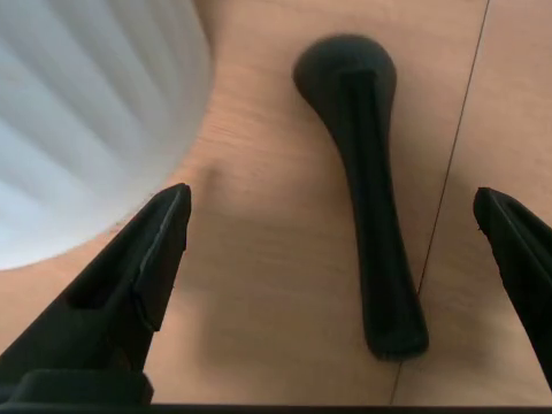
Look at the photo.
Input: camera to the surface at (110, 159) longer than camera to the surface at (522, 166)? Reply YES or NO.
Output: NO
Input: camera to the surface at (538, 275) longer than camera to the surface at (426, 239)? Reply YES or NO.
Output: NO
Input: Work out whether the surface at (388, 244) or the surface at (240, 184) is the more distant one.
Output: The surface at (240, 184)
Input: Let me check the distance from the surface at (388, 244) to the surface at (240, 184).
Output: ~2.7 in
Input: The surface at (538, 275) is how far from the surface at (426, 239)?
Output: ~2.8 in
